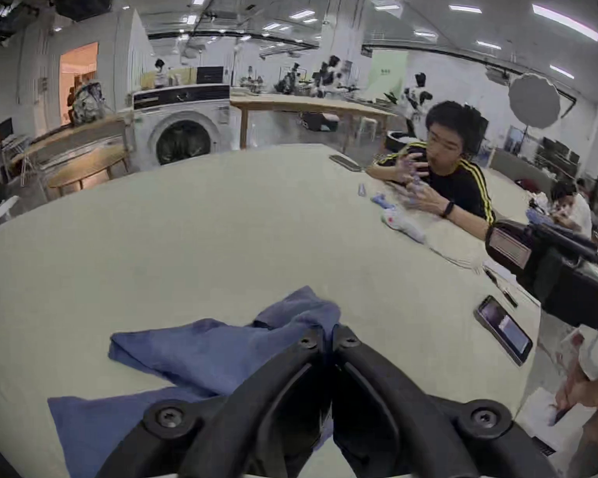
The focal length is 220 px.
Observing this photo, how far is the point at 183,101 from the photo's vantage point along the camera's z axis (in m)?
0.982

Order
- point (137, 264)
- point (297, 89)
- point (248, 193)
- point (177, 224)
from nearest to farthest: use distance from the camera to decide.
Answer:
1. point (137, 264)
2. point (177, 224)
3. point (248, 193)
4. point (297, 89)

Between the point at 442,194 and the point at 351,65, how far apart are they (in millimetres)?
6722

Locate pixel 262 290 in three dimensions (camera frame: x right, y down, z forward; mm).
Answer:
(-62, 86, 365)

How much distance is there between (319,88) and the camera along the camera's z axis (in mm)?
3707

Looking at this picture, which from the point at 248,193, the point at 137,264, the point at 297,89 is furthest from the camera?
the point at 297,89

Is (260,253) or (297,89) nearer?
(260,253)

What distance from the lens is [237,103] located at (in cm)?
118.0

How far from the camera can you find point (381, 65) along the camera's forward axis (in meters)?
3.769

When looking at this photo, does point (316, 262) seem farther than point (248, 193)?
No

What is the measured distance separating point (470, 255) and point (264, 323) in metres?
0.532

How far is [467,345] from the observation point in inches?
11.17

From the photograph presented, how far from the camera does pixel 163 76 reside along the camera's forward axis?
147.81 inches

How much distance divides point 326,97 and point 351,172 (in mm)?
3831

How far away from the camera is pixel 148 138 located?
1004 millimetres

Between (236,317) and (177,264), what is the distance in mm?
164

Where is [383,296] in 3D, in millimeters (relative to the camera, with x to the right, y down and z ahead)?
(149, 106, 371)

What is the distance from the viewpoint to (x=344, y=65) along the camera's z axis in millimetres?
5059

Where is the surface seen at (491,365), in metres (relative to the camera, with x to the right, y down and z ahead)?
(0.328, 0.232, 0.246)

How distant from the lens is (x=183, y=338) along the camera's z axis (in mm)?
262

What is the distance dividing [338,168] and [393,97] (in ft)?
11.035

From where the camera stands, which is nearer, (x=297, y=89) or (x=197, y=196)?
(x=197, y=196)

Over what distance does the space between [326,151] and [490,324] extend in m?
0.956
